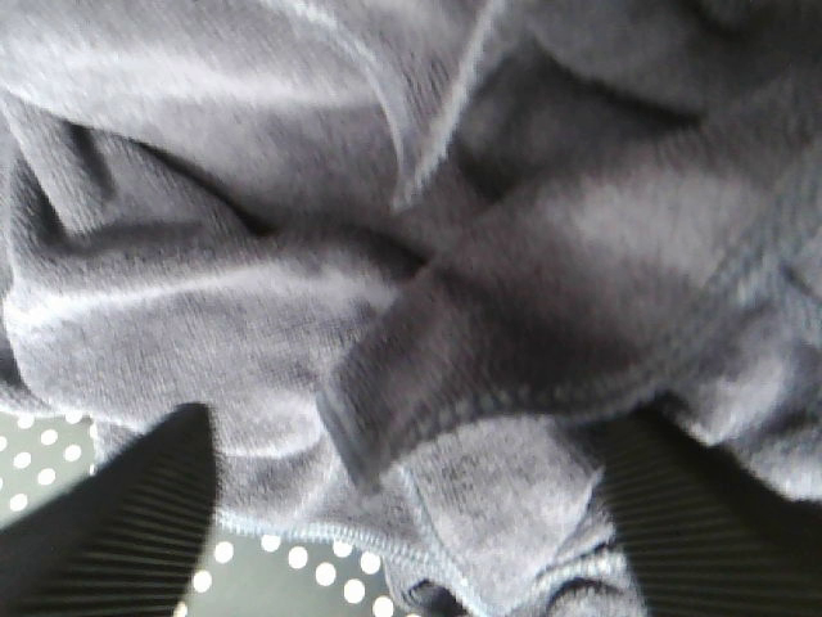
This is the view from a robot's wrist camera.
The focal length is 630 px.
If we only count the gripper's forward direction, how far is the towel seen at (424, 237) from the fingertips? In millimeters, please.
36
